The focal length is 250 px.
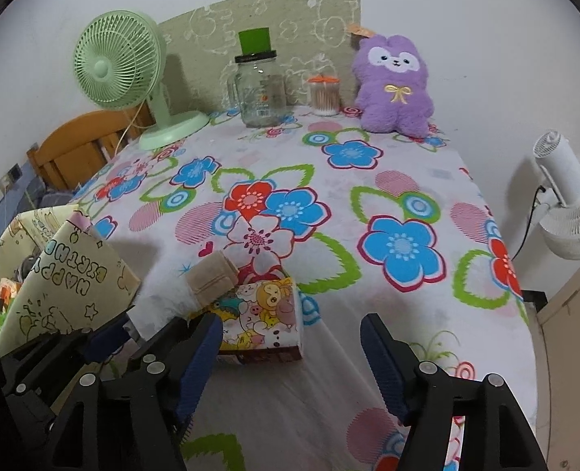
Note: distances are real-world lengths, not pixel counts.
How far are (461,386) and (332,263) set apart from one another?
0.477 feet

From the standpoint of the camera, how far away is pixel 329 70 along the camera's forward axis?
0.444m

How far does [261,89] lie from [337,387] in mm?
428

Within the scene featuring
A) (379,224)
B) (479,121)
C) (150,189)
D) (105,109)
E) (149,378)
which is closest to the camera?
(149,378)

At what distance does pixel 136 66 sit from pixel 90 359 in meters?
0.434

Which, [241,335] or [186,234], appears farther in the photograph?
[186,234]

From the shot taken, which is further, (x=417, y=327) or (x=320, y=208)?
(x=320, y=208)

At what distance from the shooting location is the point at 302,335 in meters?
0.156

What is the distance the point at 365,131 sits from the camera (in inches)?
15.06

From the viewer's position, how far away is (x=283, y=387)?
13.5 cm

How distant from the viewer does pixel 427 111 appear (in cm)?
34.3

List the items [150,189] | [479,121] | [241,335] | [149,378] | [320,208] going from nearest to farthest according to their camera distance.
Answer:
[149,378]
[241,335]
[320,208]
[150,189]
[479,121]

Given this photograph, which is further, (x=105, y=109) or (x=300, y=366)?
(x=105, y=109)

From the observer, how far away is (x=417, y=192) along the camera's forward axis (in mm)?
258

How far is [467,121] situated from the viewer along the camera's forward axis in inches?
16.77

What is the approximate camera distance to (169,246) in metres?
0.235

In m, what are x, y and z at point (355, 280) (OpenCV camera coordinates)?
(0.050, 0.034, 0.186)

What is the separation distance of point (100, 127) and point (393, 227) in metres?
0.873

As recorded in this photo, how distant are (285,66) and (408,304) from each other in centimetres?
52.1

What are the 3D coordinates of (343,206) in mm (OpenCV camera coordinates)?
(53, -30, 249)

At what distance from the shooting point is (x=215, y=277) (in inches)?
6.20

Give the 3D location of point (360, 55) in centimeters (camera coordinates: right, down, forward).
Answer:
(12.6, -32.9, 35.5)

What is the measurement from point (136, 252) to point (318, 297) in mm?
197
